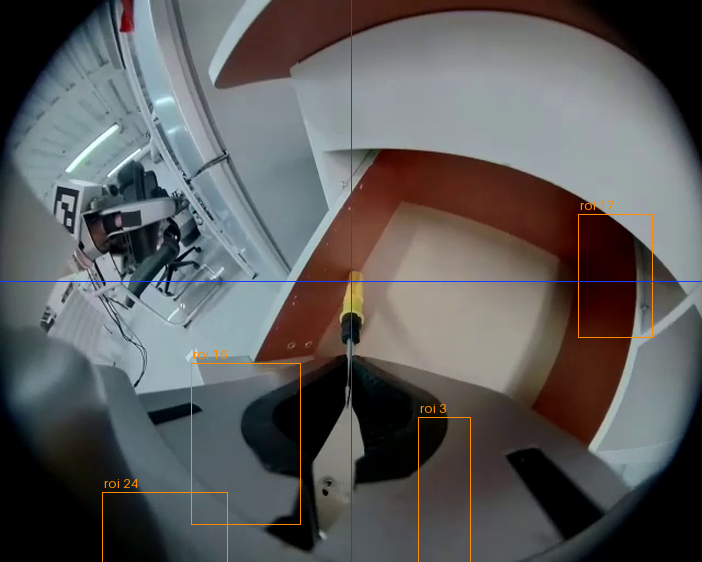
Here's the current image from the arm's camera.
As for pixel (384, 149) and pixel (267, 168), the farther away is pixel (267, 168).
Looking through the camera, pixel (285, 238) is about 19.4 inches away.
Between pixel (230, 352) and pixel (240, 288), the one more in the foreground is pixel (230, 352).
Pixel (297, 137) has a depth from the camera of 14.7 inches.
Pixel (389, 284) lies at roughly 8.0 inches from the camera.
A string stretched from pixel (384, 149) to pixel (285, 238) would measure 16.2 inches.
